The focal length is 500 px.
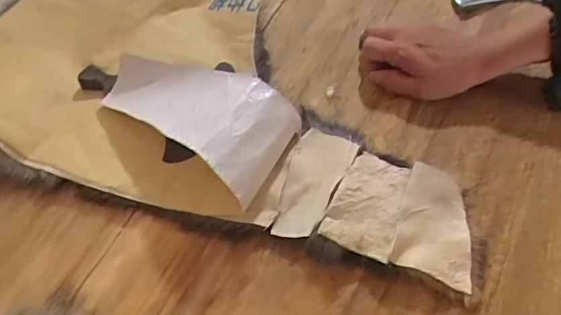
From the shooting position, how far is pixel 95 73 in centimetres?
52.8

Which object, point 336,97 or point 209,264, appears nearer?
point 209,264

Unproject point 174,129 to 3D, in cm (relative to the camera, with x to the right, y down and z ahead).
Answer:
(-9.0, -2.4, 42.3)

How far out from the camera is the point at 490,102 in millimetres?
468

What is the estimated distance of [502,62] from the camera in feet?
1.483

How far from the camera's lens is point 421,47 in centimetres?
46.1

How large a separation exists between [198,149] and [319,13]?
253mm

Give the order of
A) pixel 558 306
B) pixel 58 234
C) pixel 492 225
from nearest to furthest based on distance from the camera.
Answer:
pixel 558 306
pixel 492 225
pixel 58 234

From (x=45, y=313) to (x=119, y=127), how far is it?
18.3cm

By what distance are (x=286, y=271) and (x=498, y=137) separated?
0.230 m

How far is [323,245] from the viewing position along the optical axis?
39.3 centimetres

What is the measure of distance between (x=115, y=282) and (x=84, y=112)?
19.1 cm

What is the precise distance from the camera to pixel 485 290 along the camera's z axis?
1.236ft

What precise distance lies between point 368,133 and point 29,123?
1.086 ft

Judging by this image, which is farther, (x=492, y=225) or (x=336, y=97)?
(x=336, y=97)

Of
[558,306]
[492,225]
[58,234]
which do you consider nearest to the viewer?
[558,306]

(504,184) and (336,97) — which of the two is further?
(336,97)

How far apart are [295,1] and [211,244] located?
309mm

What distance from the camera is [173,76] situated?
492 millimetres

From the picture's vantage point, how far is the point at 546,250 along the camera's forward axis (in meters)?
0.391

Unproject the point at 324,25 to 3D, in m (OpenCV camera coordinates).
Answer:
(0.048, -0.145, 0.549)

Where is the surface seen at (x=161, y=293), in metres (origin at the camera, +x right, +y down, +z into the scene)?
(-0.096, 0.110, 0.404)

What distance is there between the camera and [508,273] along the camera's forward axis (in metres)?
0.384
